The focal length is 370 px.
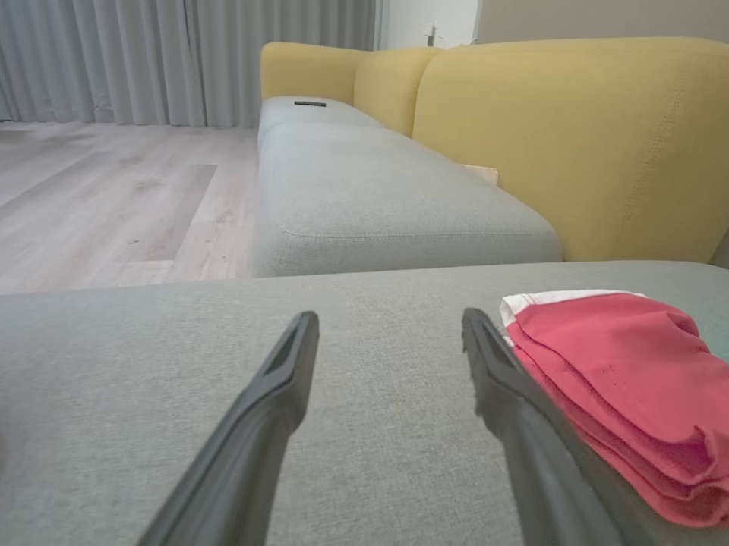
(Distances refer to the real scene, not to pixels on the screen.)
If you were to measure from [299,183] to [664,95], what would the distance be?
0.64 metres

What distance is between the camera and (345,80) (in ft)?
8.62

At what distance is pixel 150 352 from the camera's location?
259mm

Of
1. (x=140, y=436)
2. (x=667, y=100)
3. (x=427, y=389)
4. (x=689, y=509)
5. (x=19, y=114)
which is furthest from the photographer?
(x=19, y=114)

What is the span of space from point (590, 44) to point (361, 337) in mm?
842

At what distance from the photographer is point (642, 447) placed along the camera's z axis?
159 millimetres

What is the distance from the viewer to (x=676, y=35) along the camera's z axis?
79.7 cm

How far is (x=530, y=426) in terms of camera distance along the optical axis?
64 mm

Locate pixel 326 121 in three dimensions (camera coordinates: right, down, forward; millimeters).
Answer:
(-144, -593, 1482)

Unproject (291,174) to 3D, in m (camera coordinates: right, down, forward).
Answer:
(-0.152, -0.210, 0.806)

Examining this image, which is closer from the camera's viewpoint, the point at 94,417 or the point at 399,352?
the point at 94,417

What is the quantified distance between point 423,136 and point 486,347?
1.51 metres

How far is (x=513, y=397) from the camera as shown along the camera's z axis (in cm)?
7.0

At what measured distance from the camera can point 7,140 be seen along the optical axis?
96.89 inches

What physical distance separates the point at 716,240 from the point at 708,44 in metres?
0.36

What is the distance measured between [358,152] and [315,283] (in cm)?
66.3

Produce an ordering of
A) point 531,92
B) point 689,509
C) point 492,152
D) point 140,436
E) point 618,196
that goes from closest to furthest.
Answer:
point 689,509
point 140,436
point 618,196
point 531,92
point 492,152

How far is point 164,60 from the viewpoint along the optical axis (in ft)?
10.31

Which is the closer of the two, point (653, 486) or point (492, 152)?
point (653, 486)

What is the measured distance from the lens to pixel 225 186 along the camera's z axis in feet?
6.23

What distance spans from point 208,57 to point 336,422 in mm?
3772

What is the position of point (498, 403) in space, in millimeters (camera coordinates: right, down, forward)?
(28, 27, 75)
